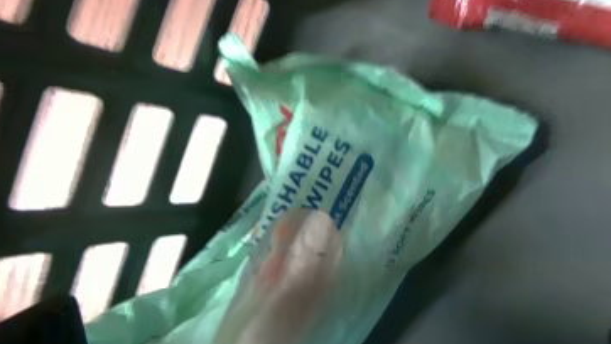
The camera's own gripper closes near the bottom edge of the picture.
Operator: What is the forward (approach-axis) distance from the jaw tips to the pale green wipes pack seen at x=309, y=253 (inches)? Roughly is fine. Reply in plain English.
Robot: Depth-wise, along the approach, the pale green wipes pack seen at x=309, y=253 lies in front of the fingers by 1 in.
